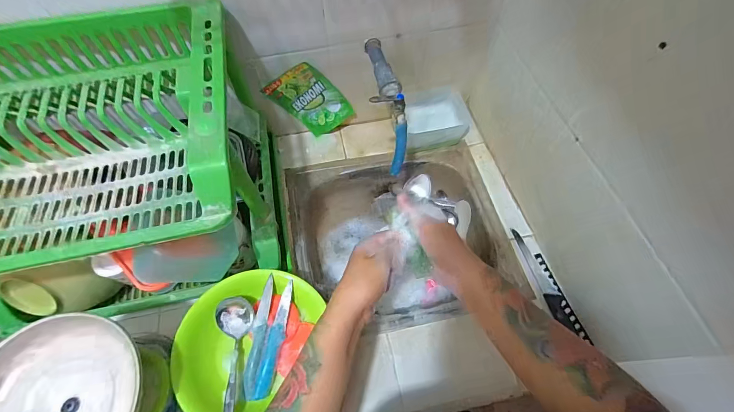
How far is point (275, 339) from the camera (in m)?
0.495
